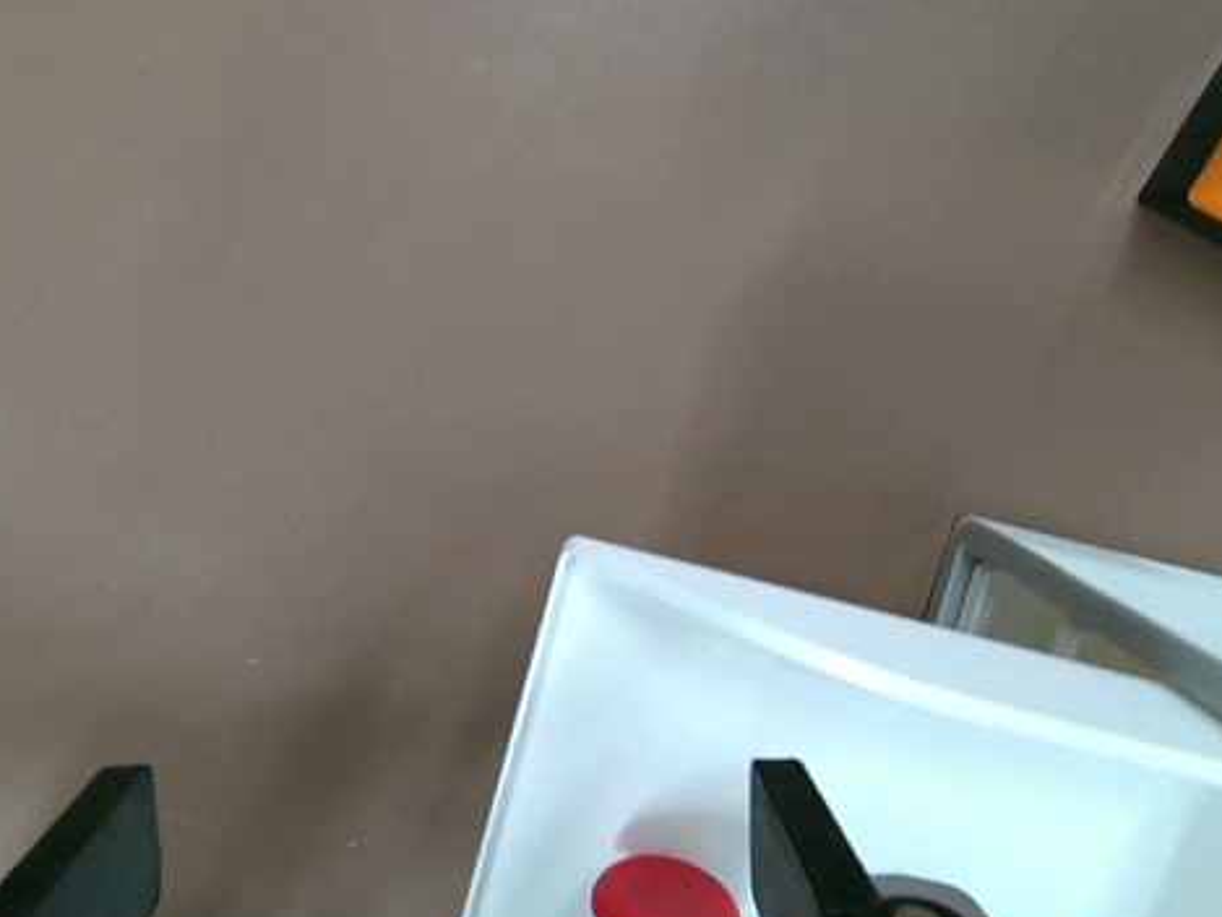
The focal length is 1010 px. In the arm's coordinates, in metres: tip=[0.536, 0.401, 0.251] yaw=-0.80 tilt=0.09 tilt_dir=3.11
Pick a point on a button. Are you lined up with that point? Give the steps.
Button: at (665, 907)
Spot straight below the gripper: (528, 446)
Error right in the image ≈ 0.043 m
Error up in the image ≈ -0.084 m
Image right, in the arm's axes = (cos(yaw), sin(yaw)) = (cos(-0.80), sin(-0.80)) = (0.697, -0.717)
Image up, in the arm's axes = (-sin(yaw), cos(yaw)) = (0.717, 0.697)
Move = error right × image right + error up × image up = 0.043 × (0.697, -0.717) + (-0.084) × (0.717, 0.697) = (-0.030, -0.089) m
New position = tip + move = (0.536, 0.401) + (-0.030, -0.089) = (0.506, 0.312) m
Length of the move = √((-0.030)² + (-0.089)²) = 0.094 m
Lined up (within 0.02 m)? 0.094 ≥ 0.02, so no
